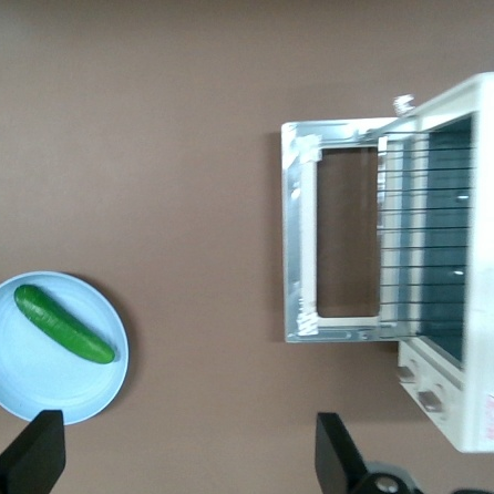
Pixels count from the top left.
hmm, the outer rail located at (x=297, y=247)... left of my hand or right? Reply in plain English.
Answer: To grasp the outer rail located at (x=297, y=247), the jaws have to slide right.
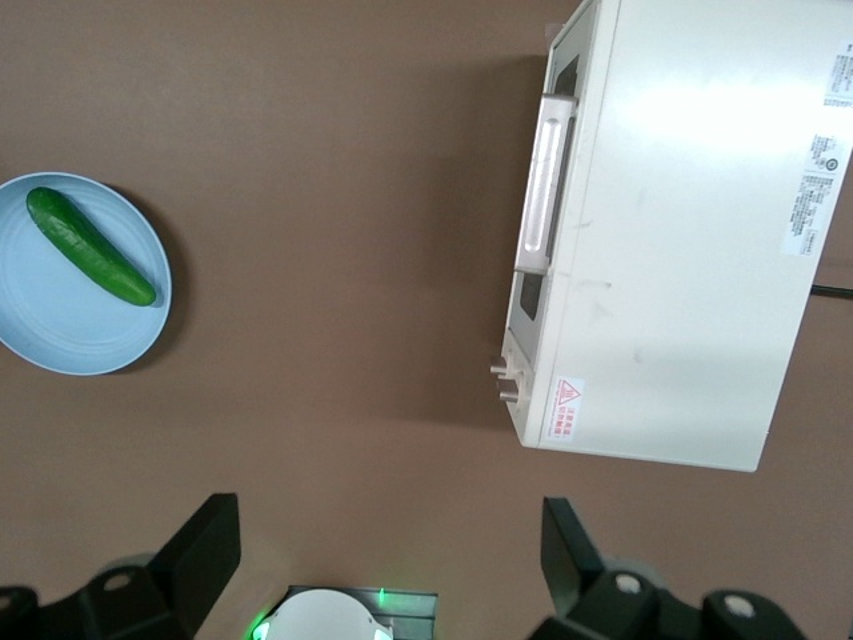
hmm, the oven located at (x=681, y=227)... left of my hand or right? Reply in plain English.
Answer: To grasp the oven located at (x=681, y=227), the jaws have to slide right.
